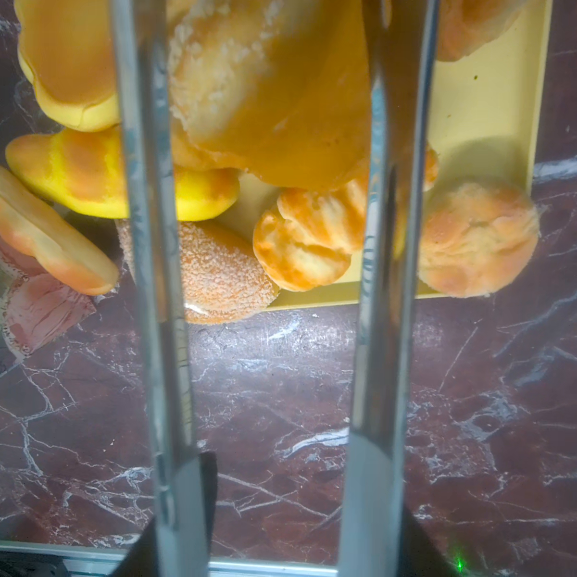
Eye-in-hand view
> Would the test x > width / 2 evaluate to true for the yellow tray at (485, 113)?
Yes.
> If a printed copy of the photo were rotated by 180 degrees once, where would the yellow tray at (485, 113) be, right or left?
Left.
